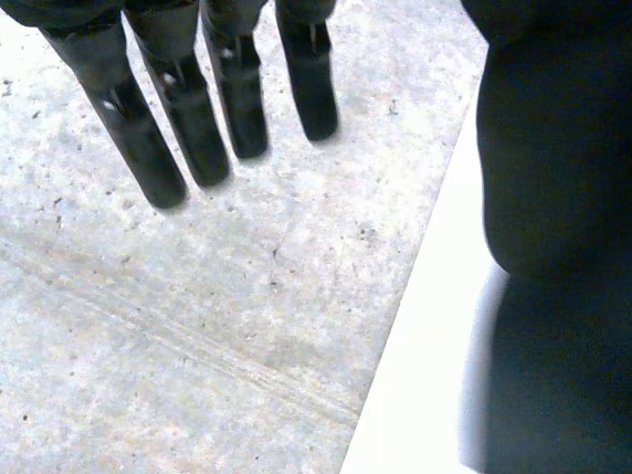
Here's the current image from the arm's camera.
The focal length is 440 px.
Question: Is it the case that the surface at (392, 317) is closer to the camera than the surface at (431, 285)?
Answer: no

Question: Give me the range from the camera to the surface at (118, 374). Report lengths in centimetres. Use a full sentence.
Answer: The camera sees the surface at (118, 374) at a depth of 45.3 cm.

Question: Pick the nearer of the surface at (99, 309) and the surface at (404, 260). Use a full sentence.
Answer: The nearer to the camera, of the surface at (99, 309) and the surface at (404, 260), is the surface at (99, 309).

